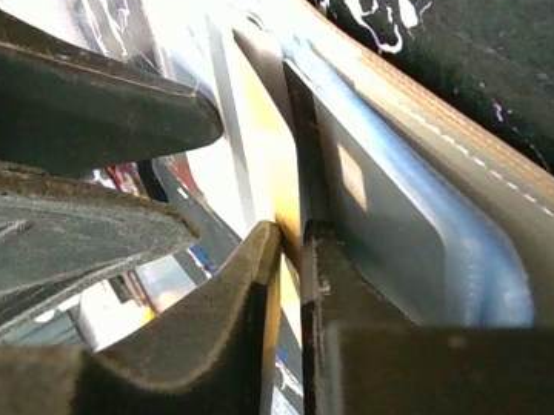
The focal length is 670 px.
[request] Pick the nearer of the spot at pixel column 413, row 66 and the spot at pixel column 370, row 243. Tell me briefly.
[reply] The spot at pixel column 413, row 66 is closer to the camera.
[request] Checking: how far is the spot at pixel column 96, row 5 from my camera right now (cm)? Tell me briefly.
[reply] About 27.4 centimetres.
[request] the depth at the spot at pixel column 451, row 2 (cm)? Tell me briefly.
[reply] Depth: 8.7 centimetres.
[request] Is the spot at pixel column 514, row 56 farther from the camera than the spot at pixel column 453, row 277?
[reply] no
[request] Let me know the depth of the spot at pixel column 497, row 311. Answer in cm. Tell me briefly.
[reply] That's 9.9 centimetres.
